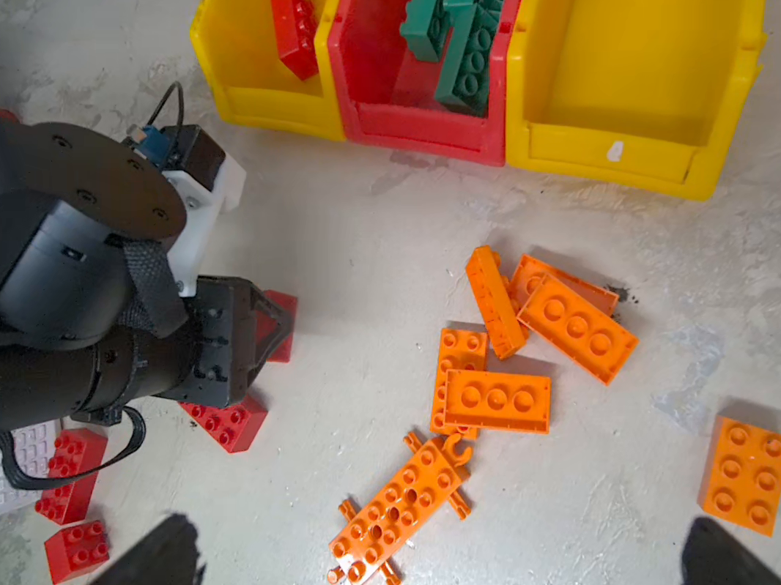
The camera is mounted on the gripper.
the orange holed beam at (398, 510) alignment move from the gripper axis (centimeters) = 2.3 left / 17.9 down
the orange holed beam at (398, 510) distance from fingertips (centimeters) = 23.9
